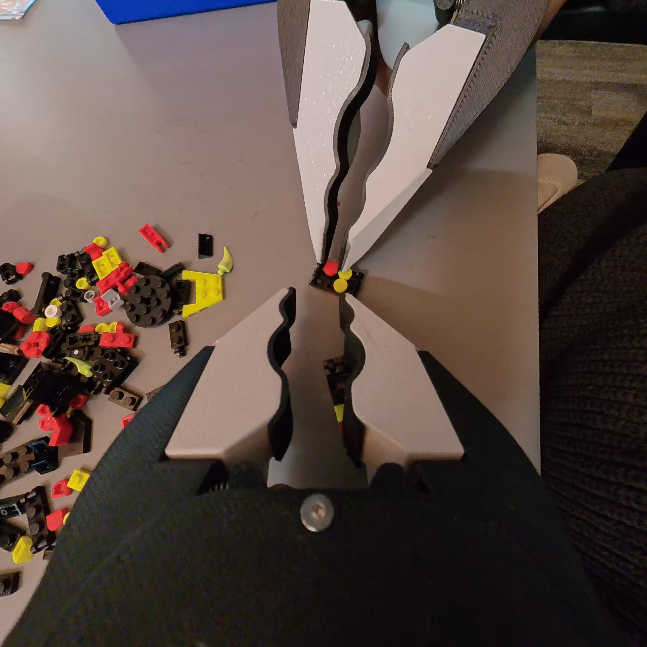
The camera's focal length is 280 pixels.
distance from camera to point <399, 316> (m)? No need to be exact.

Measured from the camera, point <399, 316> is 0.16 m away.

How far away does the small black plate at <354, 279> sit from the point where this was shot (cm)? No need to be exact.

Looking through the camera, the small black plate at <354, 279> is about 16 cm away.

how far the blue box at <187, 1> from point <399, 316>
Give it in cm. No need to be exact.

Measured point to point, the blue box at <187, 1> and point <399, 316> are 34 cm apart.

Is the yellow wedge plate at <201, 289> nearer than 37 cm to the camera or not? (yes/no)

yes

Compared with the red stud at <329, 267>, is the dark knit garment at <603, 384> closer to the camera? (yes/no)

yes

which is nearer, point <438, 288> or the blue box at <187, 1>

In the depth comparison of point <438, 288> and the blue box at <187, 1>, the closer one is point <438, 288>.

